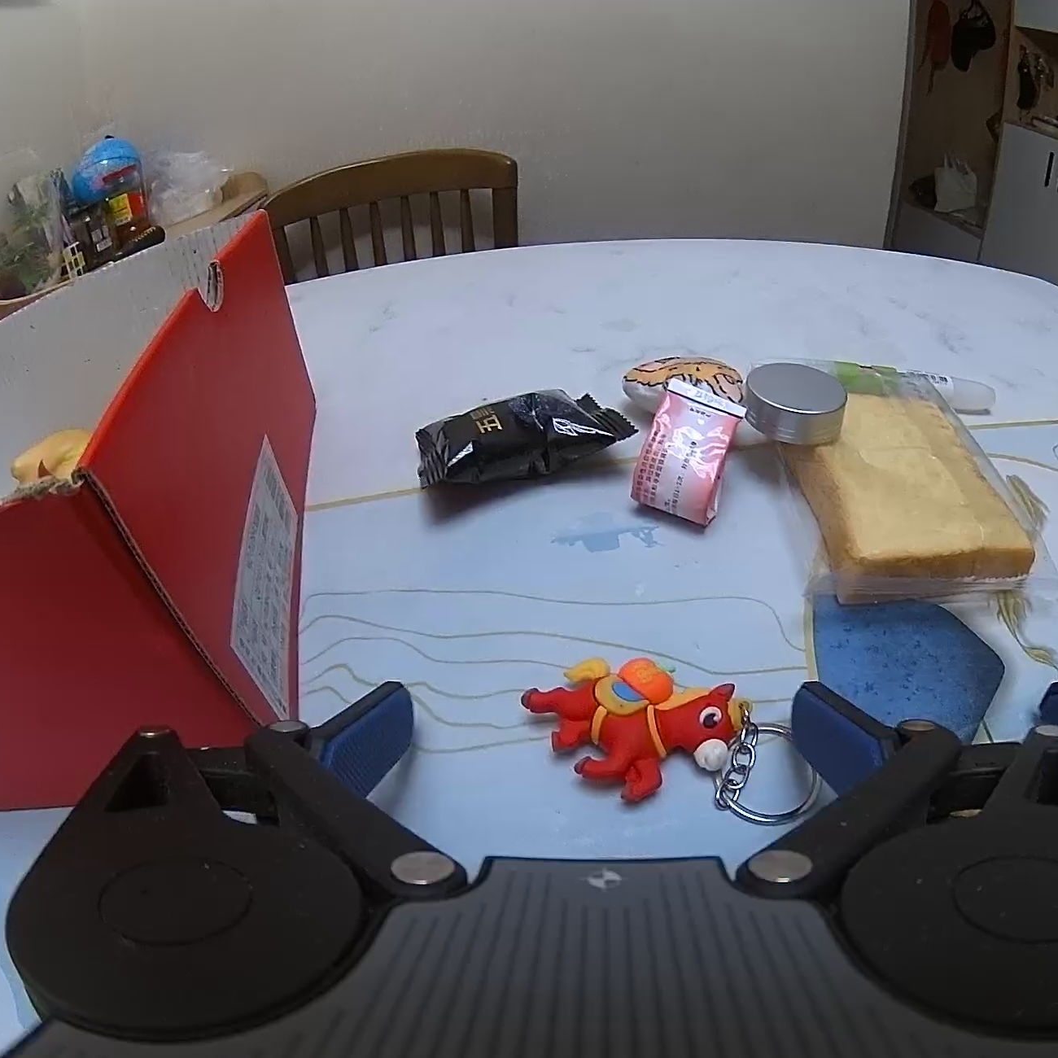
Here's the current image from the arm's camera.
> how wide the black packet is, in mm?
31 mm
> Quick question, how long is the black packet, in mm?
79 mm
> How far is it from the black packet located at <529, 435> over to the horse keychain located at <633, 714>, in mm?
114 mm
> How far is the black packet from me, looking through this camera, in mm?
221 mm
